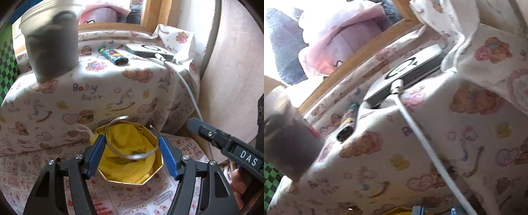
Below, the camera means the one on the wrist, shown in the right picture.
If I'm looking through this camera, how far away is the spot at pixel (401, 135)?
Approximately 19 cm.
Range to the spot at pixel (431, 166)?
Approximately 20 cm.
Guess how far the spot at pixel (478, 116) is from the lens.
Approximately 17 cm.
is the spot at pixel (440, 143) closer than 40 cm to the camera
Yes.
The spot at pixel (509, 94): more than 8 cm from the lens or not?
Yes.
